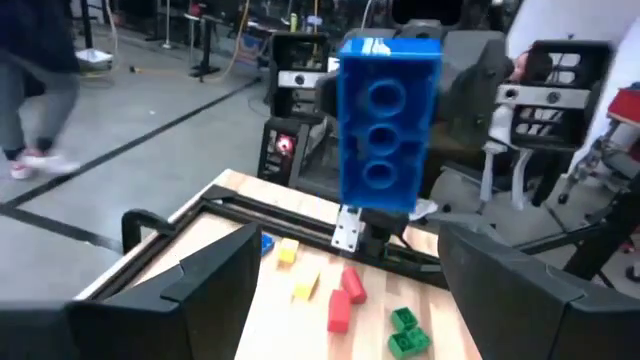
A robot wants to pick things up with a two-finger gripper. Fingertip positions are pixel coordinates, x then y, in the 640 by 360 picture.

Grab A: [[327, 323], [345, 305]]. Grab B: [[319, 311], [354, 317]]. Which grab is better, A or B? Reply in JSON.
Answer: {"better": "B", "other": "too_narrow"}

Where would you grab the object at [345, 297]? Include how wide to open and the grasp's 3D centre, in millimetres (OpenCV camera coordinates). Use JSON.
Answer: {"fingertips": [[321, 311], [351, 316]], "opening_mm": 51, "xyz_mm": [23, 215, 531]}

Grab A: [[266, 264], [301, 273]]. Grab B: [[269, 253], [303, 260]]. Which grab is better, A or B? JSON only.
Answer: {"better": "B", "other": "misses"}

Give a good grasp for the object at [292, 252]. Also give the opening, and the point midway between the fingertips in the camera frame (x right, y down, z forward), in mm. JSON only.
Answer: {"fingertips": [[274, 250], [300, 256]], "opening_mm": 51, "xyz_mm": [-68, 136, 626]}

